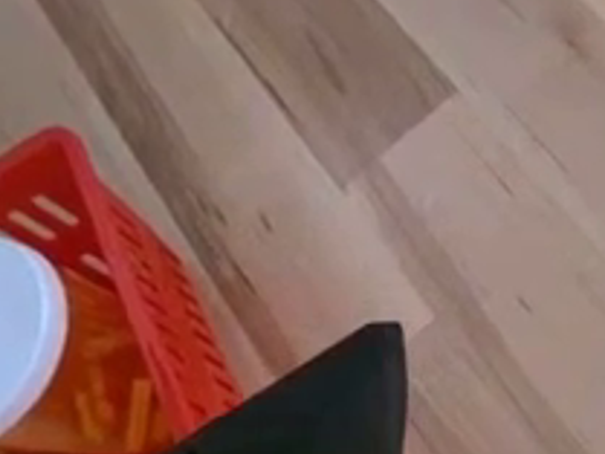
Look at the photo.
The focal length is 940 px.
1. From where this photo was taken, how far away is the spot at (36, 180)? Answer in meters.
0.253 meters
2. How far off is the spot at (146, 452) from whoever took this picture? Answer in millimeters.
253 millimeters
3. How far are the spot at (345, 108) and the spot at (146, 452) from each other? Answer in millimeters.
107 millimeters
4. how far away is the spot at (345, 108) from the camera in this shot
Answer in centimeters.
28.1 centimeters
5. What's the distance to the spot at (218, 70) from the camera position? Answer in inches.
12.1 inches
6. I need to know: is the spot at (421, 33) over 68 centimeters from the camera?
no
